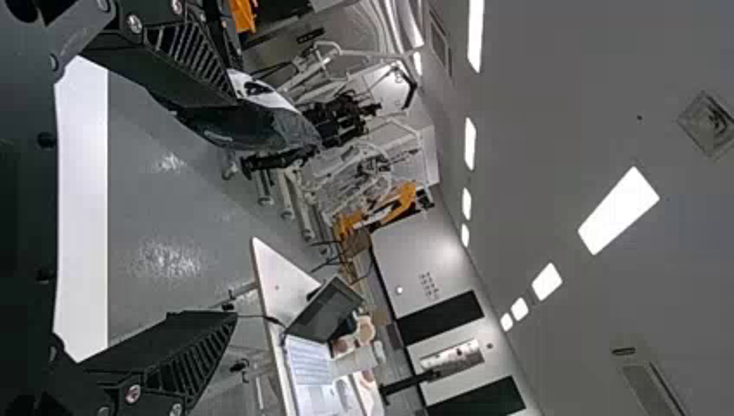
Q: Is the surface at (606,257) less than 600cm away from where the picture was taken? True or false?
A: true
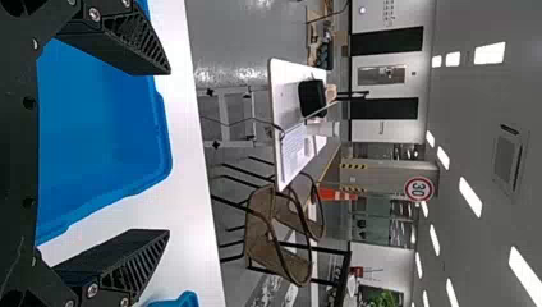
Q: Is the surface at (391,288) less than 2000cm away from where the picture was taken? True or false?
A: true
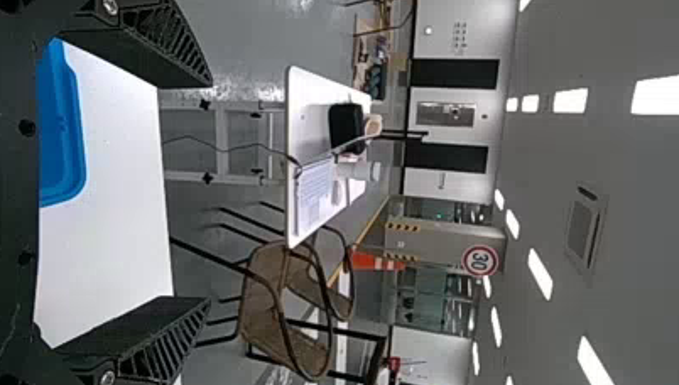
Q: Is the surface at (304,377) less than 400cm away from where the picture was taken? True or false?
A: true
